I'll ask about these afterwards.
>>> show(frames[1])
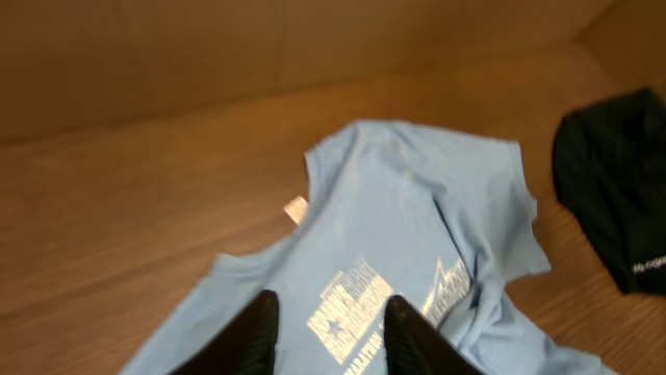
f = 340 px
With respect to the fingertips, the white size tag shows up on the left side of the frame.
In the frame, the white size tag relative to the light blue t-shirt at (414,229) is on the left.
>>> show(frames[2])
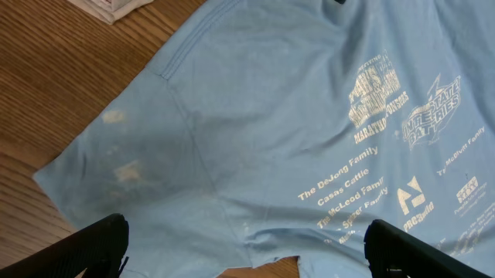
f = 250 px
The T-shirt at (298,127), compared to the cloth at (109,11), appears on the right side in the image.
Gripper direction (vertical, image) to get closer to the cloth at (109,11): up.
